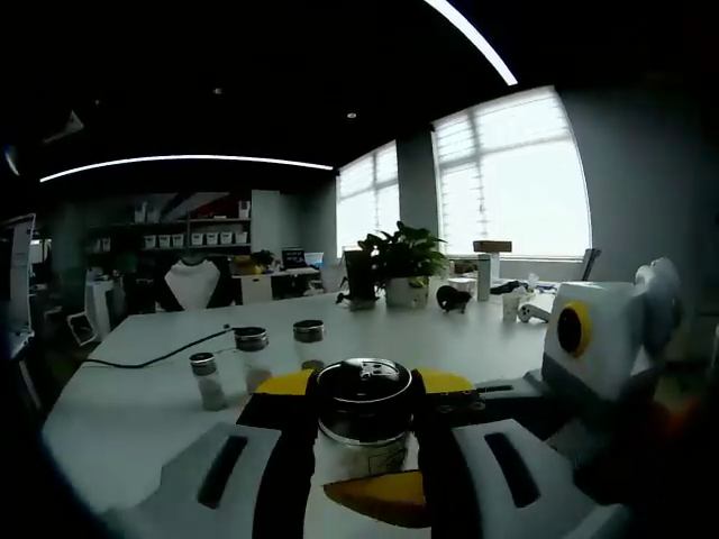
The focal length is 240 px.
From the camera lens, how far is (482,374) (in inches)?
15.14

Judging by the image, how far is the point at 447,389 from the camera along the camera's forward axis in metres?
0.080

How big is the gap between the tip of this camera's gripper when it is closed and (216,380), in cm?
30.0

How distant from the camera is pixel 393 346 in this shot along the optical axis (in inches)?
22.47

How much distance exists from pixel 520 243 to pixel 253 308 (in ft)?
7.364

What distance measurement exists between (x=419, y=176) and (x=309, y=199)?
10.396ft

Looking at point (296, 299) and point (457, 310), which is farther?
point (296, 299)

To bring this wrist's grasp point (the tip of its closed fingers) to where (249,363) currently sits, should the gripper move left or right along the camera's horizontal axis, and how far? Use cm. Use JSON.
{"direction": "left", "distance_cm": 17.6}

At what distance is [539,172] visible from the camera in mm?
1648

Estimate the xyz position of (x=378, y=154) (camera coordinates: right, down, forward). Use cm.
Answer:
(16.8, -178.1, 343.3)

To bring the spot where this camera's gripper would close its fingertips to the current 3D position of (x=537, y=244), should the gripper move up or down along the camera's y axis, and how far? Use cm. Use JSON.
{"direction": "up", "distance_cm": 26.4}

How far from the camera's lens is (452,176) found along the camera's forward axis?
2.474 m

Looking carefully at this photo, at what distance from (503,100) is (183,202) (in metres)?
5.665

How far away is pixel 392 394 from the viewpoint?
0.088m

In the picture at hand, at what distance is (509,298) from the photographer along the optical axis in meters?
0.691

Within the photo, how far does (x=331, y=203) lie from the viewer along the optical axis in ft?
14.726

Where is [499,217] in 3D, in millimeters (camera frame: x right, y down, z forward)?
(1328, -502, 2077)

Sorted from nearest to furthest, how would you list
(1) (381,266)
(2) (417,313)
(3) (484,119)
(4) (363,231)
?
(2) (417,313), (1) (381,266), (3) (484,119), (4) (363,231)

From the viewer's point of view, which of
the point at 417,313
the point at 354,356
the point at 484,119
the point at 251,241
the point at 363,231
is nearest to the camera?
the point at 354,356

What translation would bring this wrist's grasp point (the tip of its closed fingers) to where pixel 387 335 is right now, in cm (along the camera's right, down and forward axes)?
(5.9, 14.5, 53.5)

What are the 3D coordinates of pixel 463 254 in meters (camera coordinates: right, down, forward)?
(1.056, -0.142, 2.451)

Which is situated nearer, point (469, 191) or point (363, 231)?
point (469, 191)

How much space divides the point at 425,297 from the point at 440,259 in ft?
0.696

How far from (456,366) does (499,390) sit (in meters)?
0.355

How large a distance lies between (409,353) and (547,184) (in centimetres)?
212.7

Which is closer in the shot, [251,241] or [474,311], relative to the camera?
[474,311]

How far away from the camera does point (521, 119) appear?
165.7 cm
